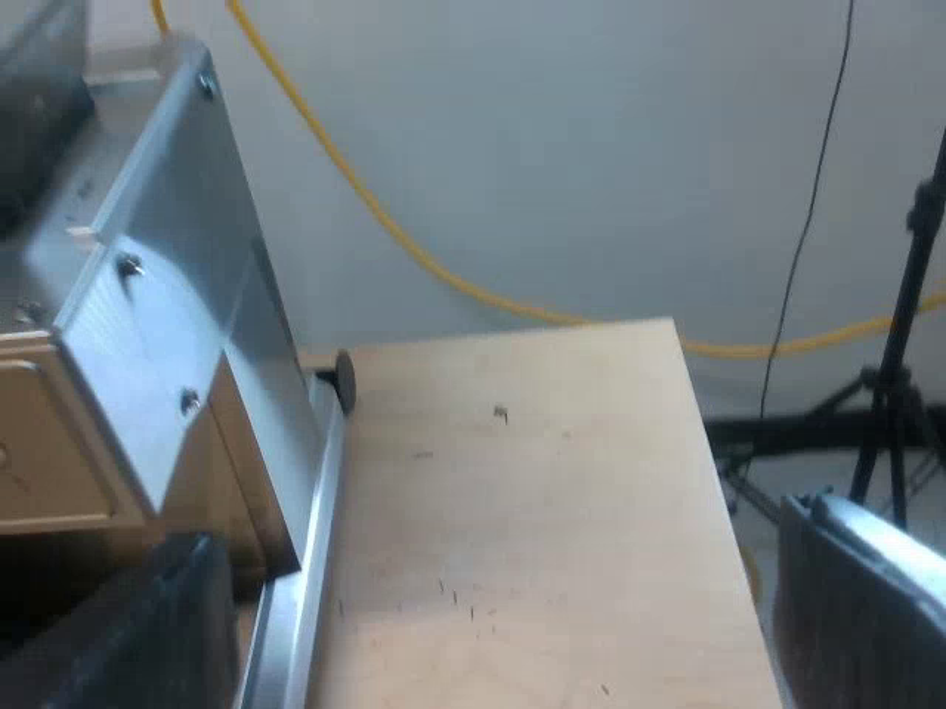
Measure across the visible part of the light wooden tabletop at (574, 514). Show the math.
Real span ≈ 27.7 cm
Endpoints: (339, 514), (726, 514)
Apparent span = 726 - 339 = 387 px
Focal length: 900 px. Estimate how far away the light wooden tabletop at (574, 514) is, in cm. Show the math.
Depth = focal length × real span / apparent span = 900 × 27.7 / 387 = 64.4 cm
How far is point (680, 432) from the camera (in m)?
0.698
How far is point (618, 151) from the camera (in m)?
1.159
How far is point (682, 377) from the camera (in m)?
0.744
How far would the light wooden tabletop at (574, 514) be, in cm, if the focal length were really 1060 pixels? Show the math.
Depth = focal length × real span / apparent span = 1060 × 27.7 / 387 = 75.9 cm
